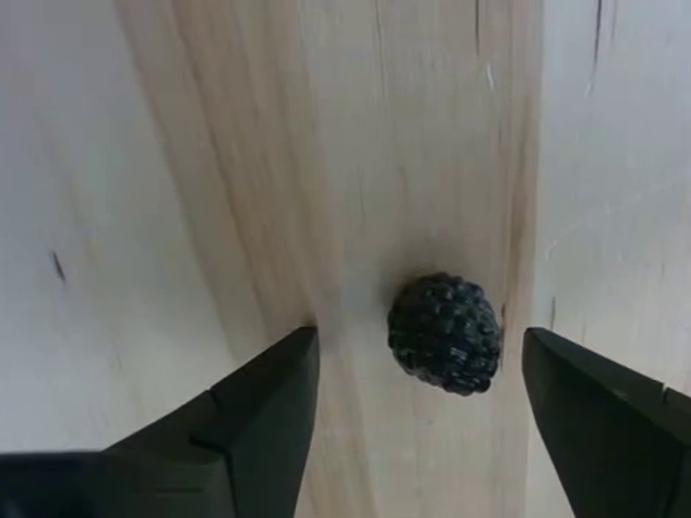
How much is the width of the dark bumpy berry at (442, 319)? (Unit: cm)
2.3
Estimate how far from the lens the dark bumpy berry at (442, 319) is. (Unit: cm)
9.3
